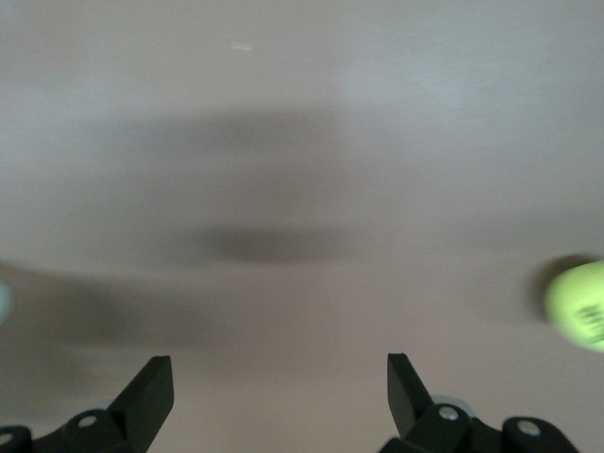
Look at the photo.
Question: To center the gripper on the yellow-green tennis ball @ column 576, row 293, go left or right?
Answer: right

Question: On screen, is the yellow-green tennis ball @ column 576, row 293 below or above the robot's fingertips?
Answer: above

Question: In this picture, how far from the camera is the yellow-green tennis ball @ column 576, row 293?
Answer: 277 mm

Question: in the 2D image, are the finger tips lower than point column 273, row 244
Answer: yes

